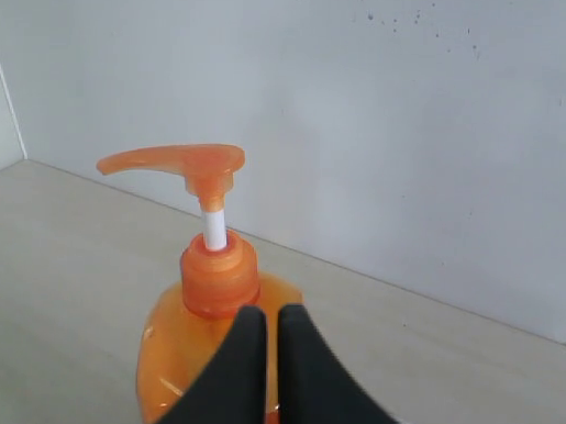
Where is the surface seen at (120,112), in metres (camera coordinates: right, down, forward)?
(-0.213, -0.130, 0.704)

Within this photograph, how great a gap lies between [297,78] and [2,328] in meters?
0.389

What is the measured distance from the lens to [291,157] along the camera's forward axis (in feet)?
1.905

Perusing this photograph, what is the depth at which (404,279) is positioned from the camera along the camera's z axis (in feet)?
1.895

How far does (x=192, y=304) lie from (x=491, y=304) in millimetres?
384

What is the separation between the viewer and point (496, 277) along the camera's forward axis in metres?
0.517

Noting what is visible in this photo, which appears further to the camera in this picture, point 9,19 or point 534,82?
point 9,19

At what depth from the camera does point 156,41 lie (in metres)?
0.608

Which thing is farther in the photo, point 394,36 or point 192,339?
point 394,36

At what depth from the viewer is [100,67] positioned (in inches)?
26.85

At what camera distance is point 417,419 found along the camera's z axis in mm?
450

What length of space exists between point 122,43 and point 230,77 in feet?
0.529

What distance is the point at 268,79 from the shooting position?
547 mm

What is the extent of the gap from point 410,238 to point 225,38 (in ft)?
0.912

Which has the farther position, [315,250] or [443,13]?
[315,250]

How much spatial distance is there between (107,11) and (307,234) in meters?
0.350

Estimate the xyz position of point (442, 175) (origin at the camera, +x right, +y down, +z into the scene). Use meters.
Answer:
(0.145, -0.034, 0.495)

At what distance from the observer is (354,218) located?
57.3 centimetres

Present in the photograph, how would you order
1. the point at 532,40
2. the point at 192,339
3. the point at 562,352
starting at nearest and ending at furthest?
the point at 192,339, the point at 532,40, the point at 562,352

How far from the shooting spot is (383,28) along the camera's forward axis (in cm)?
45.9

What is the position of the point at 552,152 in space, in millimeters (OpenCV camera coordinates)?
(214, -48, 435)

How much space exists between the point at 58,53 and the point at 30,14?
0.061m

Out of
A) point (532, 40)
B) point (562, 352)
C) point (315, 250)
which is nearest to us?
point (532, 40)
